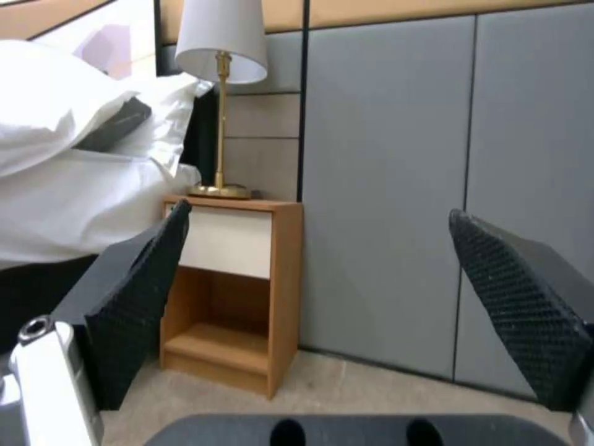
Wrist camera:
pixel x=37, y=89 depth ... 63.2 centimetres
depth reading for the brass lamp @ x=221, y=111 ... 101.9 centimetres
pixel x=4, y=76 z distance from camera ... 63.0 centimetres
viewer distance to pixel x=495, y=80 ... 90.4 centimetres
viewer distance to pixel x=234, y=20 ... 88.4 centimetres
